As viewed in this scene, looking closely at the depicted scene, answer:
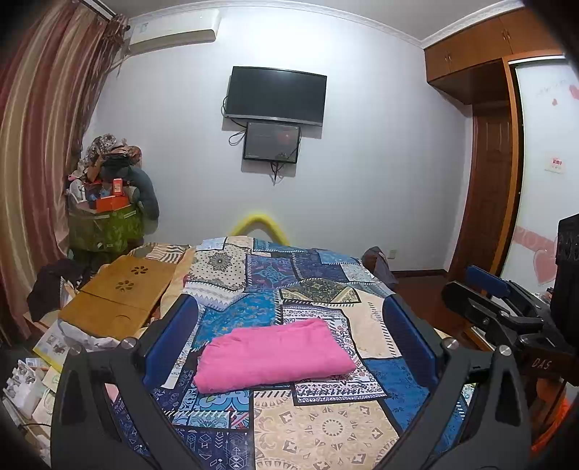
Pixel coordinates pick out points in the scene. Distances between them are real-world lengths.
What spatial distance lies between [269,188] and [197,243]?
2.435 ft

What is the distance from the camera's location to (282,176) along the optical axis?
65.82 inches

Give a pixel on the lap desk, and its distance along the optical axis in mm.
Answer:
(119, 300), 557 mm

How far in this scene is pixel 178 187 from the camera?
5.201 ft

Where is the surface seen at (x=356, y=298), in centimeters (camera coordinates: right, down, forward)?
(20.8, 20.2, 65.1)

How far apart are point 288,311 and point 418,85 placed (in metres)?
2.296

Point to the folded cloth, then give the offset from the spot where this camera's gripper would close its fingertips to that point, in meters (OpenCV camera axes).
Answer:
[275, 356], offset (-0.024, 0.177, 0.209)

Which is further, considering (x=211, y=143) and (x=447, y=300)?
(x=211, y=143)

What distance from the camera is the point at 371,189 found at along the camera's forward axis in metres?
1.794

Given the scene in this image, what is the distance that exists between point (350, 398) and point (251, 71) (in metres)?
1.866

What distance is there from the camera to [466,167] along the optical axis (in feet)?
6.016

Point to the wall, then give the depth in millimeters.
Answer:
(380, 163), 1732 millimeters

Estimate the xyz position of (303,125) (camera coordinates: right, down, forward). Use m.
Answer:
(0.108, -0.833, 1.571)

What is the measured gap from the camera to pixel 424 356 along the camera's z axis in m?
0.063

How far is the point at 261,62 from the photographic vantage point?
1.374 meters

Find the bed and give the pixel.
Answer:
[326, 427]

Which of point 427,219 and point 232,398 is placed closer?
point 232,398

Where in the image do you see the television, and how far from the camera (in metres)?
(275, 96), 1.418 metres

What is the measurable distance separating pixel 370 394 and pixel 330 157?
1646 millimetres

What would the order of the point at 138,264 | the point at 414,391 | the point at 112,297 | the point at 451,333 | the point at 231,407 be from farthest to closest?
1. the point at 451,333
2. the point at 138,264
3. the point at 112,297
4. the point at 414,391
5. the point at 231,407

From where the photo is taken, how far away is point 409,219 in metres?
1.932

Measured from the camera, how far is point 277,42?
4.343 feet
